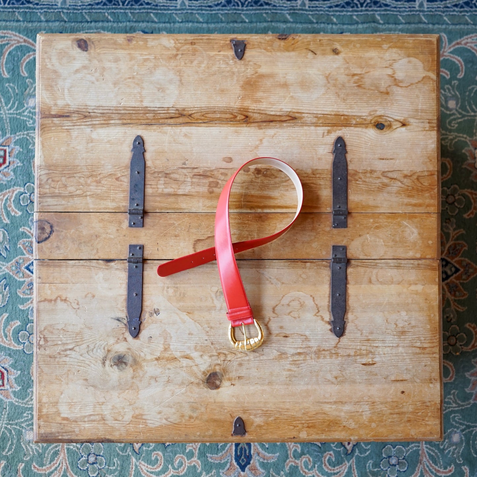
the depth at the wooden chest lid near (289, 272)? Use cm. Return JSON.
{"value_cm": 120.1}
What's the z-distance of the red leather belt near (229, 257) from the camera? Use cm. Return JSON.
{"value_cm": 113.8}
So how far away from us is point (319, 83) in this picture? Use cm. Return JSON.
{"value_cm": 120.7}
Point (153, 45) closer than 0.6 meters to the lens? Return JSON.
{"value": false}
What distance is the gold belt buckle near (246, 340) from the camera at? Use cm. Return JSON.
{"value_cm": 117.5}
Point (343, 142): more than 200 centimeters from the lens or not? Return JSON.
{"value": false}
